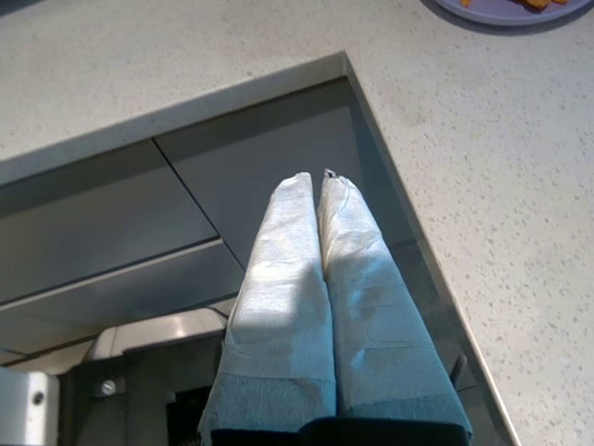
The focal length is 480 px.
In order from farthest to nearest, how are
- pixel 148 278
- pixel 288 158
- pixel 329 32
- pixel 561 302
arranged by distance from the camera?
pixel 148 278 > pixel 288 158 > pixel 329 32 > pixel 561 302

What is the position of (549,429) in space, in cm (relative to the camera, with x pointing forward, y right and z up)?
(33.2, 16.9, -13.9)

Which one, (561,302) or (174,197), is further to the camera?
(174,197)

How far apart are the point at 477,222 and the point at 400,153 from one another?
86 millimetres

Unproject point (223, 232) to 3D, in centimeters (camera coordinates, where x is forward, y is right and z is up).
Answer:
(77.6, -12.3, -1.6)

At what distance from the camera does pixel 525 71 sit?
1.444ft

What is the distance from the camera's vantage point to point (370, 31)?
18.45 inches

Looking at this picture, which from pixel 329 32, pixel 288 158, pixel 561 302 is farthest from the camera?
pixel 288 158

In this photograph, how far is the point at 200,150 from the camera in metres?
0.547

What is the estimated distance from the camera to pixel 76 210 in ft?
1.957

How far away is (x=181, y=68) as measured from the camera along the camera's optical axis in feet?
1.574

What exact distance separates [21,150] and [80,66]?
0.362 feet

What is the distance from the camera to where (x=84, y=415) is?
1.381 feet

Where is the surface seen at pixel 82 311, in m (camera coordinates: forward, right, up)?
(0.959, -0.445, -0.181)

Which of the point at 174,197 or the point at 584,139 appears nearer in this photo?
the point at 584,139

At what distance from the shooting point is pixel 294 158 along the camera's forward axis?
616 millimetres

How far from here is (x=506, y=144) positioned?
16.39 inches

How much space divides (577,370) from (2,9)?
0.683 metres

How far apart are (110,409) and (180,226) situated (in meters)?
0.337

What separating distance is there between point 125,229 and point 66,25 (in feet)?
0.926

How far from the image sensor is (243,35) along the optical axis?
48.6cm

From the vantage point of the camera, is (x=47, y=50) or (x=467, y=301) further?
(x=47, y=50)

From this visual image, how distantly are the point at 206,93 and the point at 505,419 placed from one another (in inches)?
14.71
